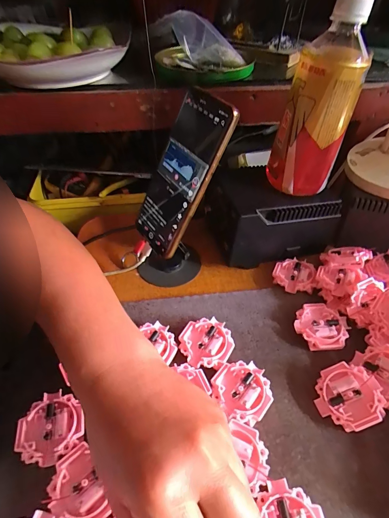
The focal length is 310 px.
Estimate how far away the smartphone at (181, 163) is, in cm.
31.9
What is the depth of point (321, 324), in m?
0.322
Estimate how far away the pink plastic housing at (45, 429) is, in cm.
25.3
